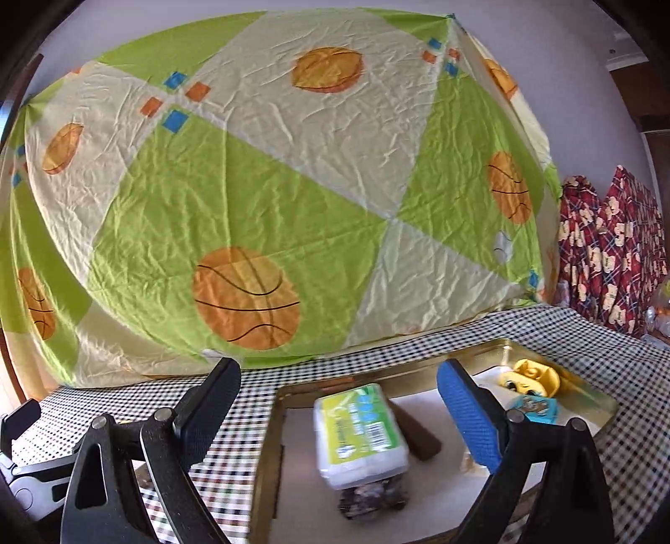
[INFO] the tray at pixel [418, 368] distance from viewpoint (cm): 27.0
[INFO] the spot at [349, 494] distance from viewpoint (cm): 12.7
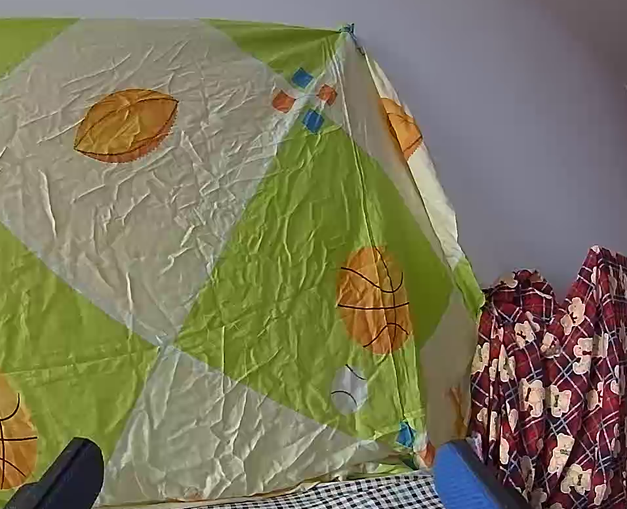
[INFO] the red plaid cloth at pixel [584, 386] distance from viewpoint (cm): 59.3
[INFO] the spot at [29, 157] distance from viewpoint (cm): 40.7
